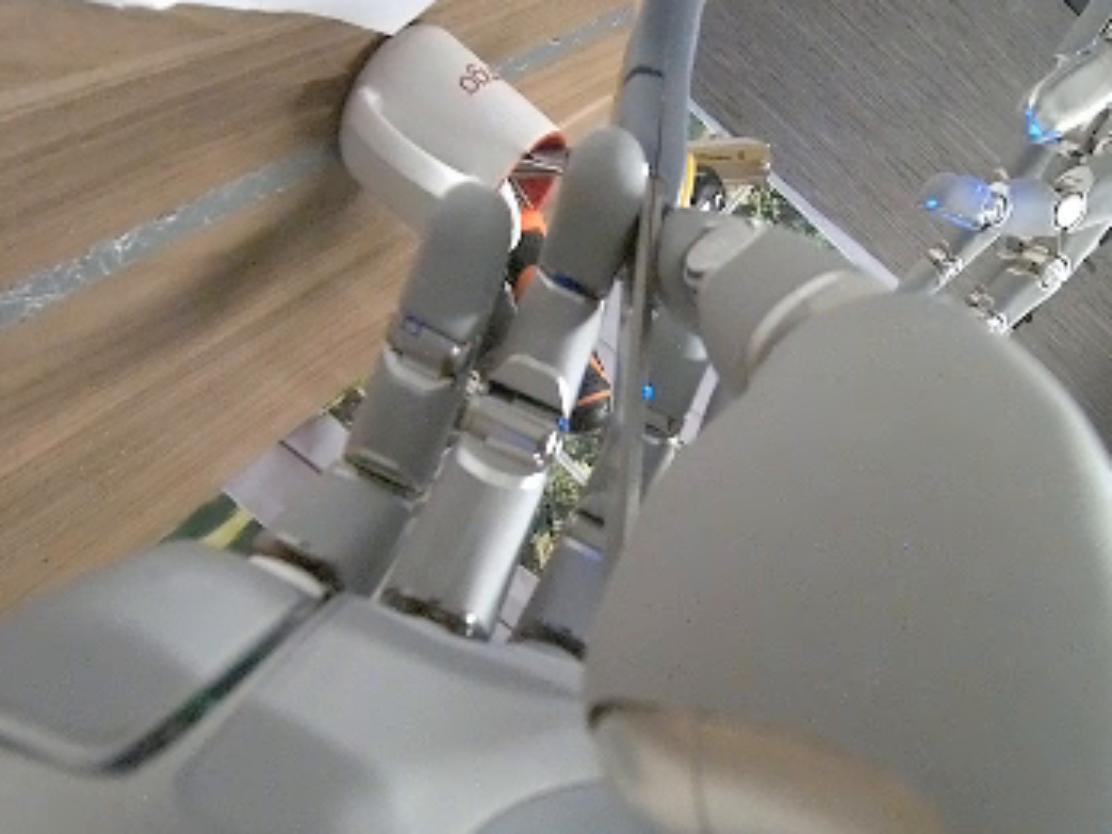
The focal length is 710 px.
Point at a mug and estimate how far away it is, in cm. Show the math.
Location: (429, 110)
Endpoints: (372, 195), (490, 64)
Apparent span = √((490 - 372)² + (195 - 64)²) = 176 px
Real span ≈ 8.8 cm
Depth = focal length · real span / apparent span = 710 · 8.8 / 176 = 35.5 cm
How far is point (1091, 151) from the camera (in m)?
0.285
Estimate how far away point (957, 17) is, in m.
1.693
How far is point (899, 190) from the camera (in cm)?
192.6
